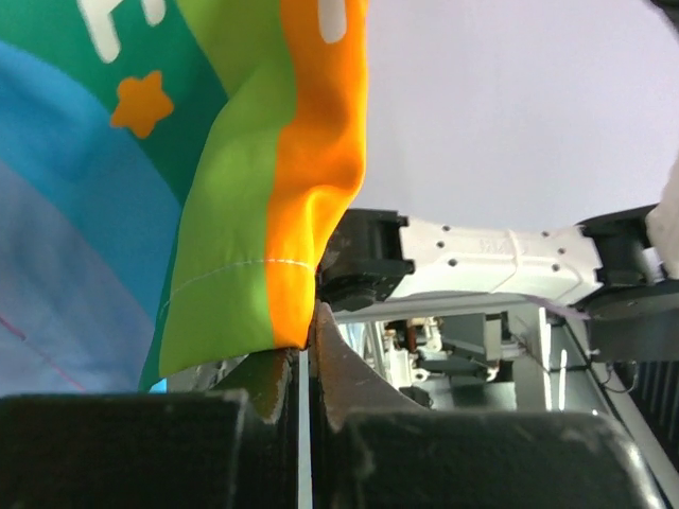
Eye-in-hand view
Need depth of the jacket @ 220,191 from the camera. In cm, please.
11.9

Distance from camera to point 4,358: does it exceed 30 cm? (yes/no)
no

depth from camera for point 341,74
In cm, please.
12.6

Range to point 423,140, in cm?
70.5

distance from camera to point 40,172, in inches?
7.2

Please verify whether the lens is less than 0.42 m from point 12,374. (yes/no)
yes

